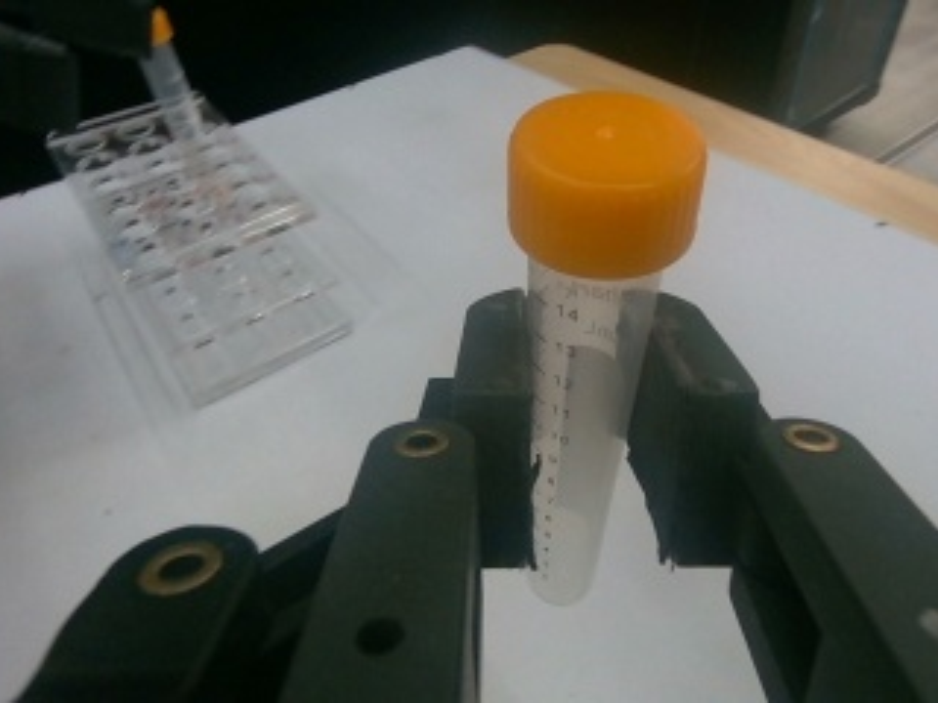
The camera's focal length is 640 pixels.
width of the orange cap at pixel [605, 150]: 0.8 in
